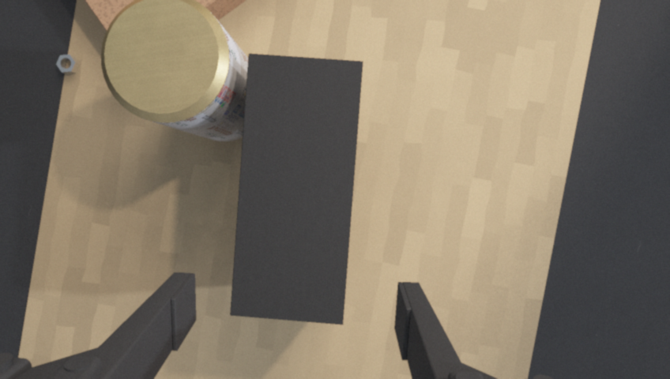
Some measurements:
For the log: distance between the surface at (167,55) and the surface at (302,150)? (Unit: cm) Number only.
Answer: 8
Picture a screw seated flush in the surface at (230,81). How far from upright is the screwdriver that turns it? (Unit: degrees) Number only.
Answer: 90
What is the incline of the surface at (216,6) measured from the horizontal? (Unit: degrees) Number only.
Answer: 90
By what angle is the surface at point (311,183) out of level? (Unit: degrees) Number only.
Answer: 0
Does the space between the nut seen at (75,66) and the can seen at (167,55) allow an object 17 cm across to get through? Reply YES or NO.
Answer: NO.
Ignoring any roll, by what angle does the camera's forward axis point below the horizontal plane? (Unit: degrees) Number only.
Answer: 88
